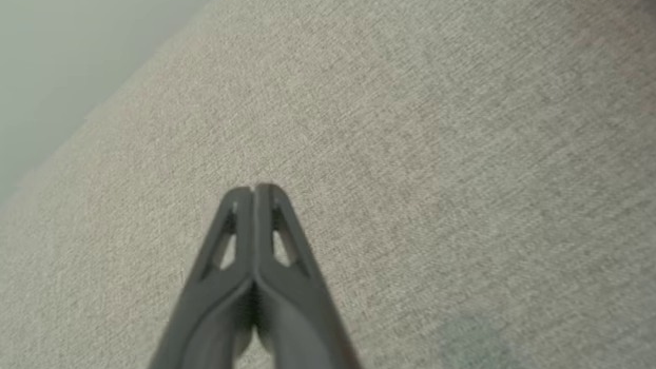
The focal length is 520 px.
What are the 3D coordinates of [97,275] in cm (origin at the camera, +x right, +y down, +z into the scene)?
(-11.8, 4.8, 25.6)

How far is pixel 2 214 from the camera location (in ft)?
1.354

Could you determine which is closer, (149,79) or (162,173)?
(162,173)

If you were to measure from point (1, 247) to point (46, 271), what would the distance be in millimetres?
107

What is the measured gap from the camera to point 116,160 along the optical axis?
31.1 cm

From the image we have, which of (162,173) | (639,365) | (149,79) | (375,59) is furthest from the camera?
(149,79)

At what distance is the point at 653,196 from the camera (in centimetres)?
14.0

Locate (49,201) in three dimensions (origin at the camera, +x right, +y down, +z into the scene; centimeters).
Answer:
(-20.1, 1.4, 35.1)

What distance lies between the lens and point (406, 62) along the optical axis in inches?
7.97

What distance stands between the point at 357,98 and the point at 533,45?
63 mm

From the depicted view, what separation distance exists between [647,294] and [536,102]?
0.201 feet

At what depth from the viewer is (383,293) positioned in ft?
0.542

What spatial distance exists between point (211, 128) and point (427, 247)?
0.138 meters

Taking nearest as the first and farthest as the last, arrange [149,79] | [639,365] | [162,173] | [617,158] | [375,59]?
[639,365] → [617,158] → [375,59] → [162,173] → [149,79]

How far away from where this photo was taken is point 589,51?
165 mm

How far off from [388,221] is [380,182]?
1.5cm

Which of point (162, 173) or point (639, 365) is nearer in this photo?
point (639, 365)

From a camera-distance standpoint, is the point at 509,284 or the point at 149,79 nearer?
the point at 509,284

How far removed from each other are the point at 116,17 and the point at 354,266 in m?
0.601

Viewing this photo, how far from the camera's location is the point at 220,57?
295mm

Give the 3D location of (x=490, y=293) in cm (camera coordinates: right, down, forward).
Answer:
(4.3, 2.9, 15.0)

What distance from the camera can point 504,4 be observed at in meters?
0.190

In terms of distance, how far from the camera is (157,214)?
0.251 m
